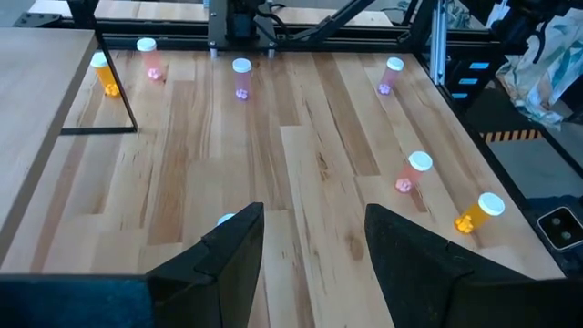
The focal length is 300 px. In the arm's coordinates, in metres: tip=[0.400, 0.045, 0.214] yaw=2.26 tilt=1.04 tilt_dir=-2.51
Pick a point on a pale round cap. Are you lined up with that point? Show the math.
Pale round cap: pixel (490, 203)
Spot straight below the gripper: below the picture
Error right in the picture ≈ 0.231 m
Error up in the picture ≈ 0.125 m
Picture right, in the arm's axes = (cos(yaw), sin(yaw)) = (cos(2.26), sin(2.26)) = (-0.636, 0.772)
Picture up, in the arm's axes = (-sin(yaw), cos(yaw)) = (-0.772, -0.636)
Move = error right × picture right + error up × picture up = 0.231 × (-0.636, 0.772) + 0.125 × (-0.772, -0.636) = (-0.243, 0.099) m
New position = tip + move = (0.400, 0.045) + (-0.243, 0.099) = (0.157, 0.144) m
Length of the move = √((-0.243)² + 0.099²) = 0.262 m
Lined up (within 0.02 m)? 0.262 ≥ 0.02, so no
